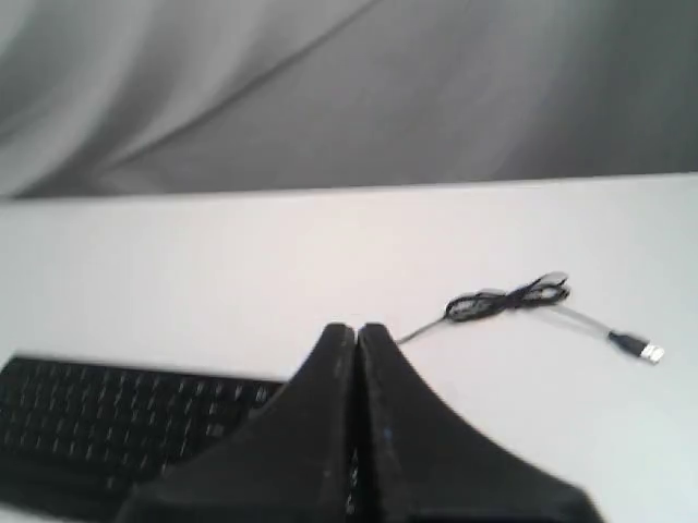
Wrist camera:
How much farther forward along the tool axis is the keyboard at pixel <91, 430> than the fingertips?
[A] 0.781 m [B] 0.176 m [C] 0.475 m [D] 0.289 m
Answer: D
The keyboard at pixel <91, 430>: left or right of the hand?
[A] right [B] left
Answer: B
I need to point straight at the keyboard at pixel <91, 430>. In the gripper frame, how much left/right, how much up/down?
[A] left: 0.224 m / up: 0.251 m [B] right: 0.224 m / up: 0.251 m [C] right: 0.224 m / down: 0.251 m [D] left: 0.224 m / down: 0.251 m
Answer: D
